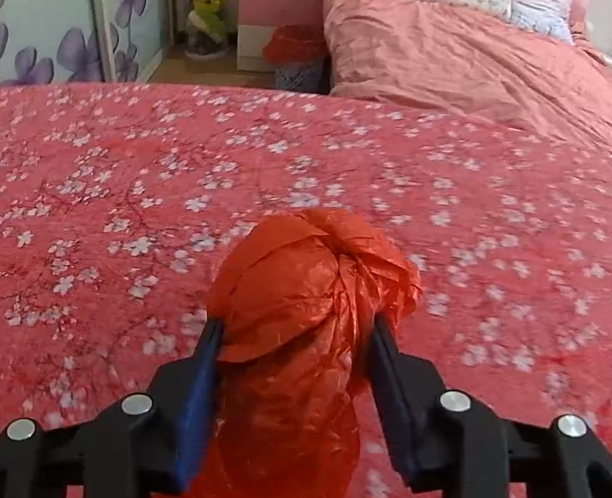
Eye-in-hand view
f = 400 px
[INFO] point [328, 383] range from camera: 3.8 inches
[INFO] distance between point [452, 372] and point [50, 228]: 8.4 inches
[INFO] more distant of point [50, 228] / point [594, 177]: point [594, 177]
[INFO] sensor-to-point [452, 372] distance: 6.5 inches
